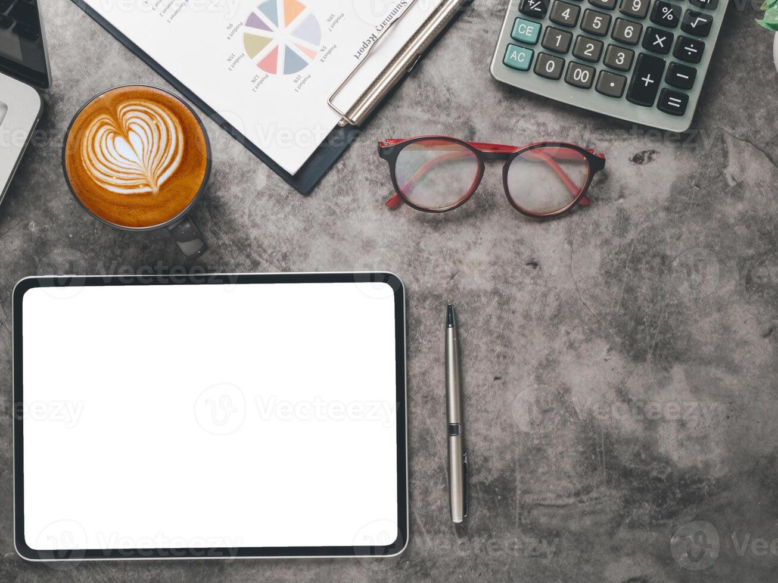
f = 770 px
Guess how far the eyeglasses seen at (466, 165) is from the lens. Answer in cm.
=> about 50.0 cm
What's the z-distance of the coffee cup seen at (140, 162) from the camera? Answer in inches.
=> about 17.7 in
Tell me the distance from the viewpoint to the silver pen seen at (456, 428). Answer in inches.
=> about 19.5 in
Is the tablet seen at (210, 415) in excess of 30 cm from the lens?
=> yep
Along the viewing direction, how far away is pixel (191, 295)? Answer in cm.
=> about 48.8 cm
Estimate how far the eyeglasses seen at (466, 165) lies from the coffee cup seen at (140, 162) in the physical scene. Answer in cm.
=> about 20.4 cm
